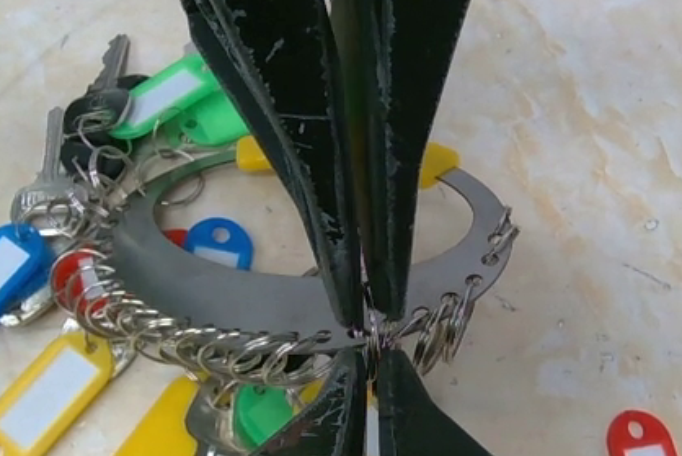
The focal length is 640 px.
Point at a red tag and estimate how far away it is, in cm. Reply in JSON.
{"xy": [642, 445], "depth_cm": 20.6}
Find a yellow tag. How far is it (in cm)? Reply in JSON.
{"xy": [13, 435], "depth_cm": 18.5}
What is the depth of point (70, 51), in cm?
24.3
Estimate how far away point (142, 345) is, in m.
0.180
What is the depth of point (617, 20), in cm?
28.3
